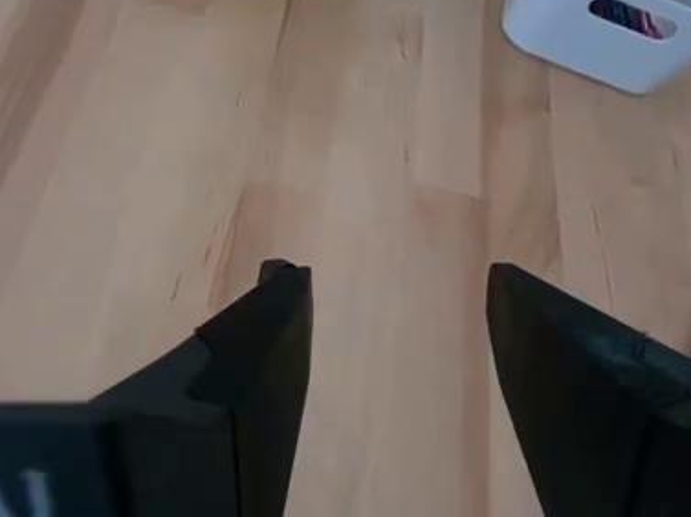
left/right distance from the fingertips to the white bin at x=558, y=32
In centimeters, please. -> right 12.6 cm
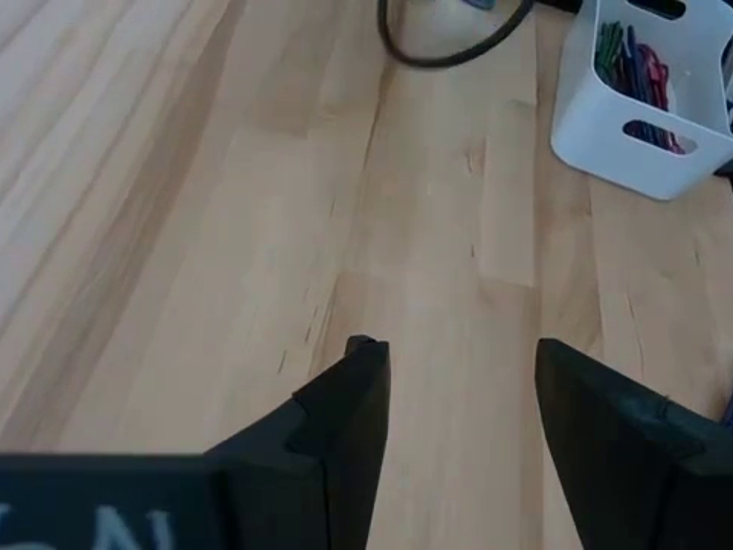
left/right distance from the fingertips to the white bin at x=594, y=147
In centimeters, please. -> right 12.6 cm
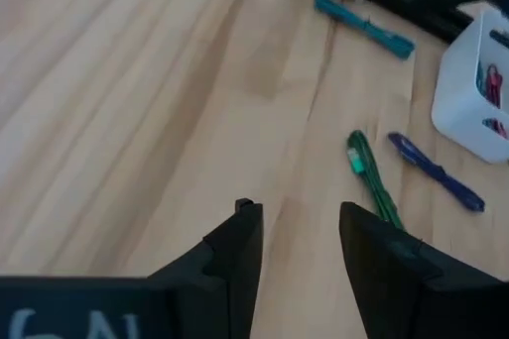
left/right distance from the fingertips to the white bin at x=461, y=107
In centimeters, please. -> right 22.5 cm
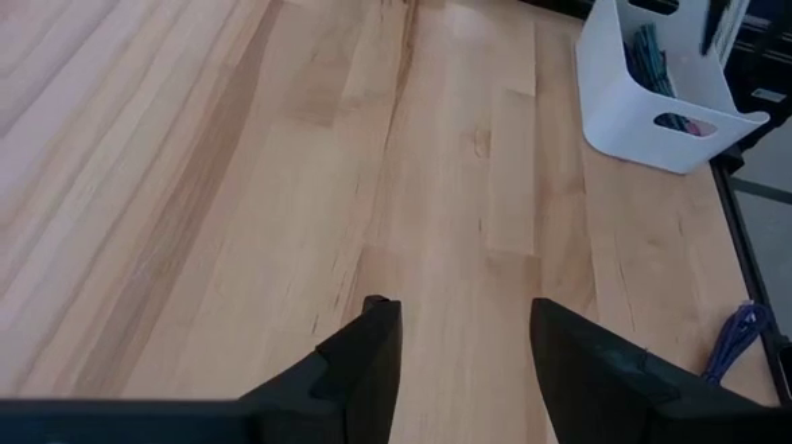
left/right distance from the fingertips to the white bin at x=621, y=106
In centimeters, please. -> right 15.7 cm
